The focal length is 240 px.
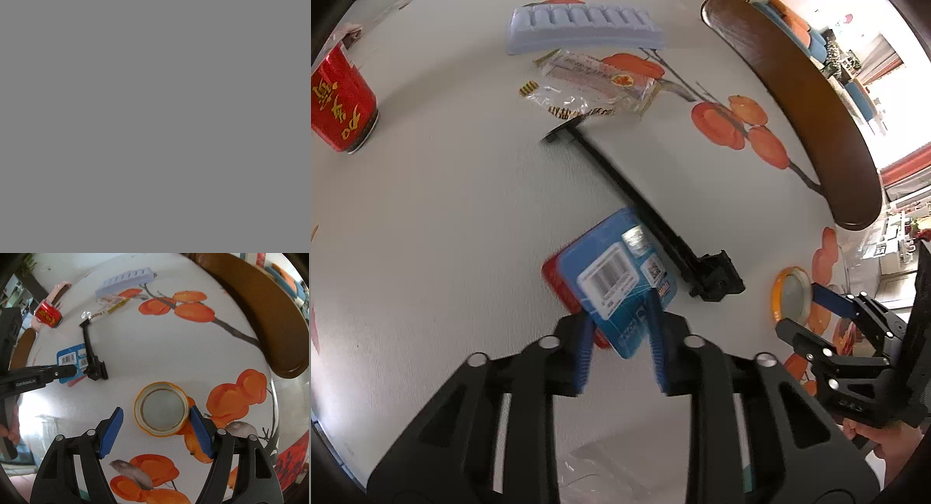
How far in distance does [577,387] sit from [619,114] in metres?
0.175

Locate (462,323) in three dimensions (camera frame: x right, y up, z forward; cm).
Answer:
(-9.1, -4.5, 10.9)

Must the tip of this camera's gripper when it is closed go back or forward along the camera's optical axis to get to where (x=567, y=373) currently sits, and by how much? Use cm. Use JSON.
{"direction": "back", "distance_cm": 6.4}

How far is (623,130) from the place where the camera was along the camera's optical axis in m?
0.161

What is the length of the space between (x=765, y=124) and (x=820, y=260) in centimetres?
17.1

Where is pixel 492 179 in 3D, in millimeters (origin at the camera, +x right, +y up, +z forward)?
(-81, 41, 130)

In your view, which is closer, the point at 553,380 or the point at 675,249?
the point at 553,380

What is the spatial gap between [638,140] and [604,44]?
13.1 cm

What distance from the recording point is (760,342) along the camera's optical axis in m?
0.157

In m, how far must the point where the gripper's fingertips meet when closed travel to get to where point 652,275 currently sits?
0.025

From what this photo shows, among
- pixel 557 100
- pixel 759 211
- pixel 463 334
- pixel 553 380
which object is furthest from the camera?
pixel 759 211

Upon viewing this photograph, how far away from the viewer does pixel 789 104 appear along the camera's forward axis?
265 mm

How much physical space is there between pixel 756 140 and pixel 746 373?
0.760ft

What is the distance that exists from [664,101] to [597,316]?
0.600 feet

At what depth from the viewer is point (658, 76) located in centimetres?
18.9

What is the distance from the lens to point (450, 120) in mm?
128

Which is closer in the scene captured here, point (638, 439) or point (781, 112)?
point (638, 439)

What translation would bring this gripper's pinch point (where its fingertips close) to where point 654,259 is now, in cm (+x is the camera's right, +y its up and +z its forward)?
(1.9, 2.6, 0.2)

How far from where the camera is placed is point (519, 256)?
0.126 m

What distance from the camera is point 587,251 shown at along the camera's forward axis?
0.109m

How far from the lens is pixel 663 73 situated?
0.629ft

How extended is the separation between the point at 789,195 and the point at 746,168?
0.221 ft

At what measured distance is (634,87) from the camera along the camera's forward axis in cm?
17.4

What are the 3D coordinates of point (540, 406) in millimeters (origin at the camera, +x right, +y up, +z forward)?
(-21, -41, 48)

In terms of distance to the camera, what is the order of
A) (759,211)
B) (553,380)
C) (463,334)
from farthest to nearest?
(759,211) → (463,334) → (553,380)

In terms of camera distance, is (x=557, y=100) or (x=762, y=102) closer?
(x=557, y=100)

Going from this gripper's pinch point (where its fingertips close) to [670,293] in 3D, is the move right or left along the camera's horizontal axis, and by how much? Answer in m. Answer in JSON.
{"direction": "right", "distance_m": 0.029}
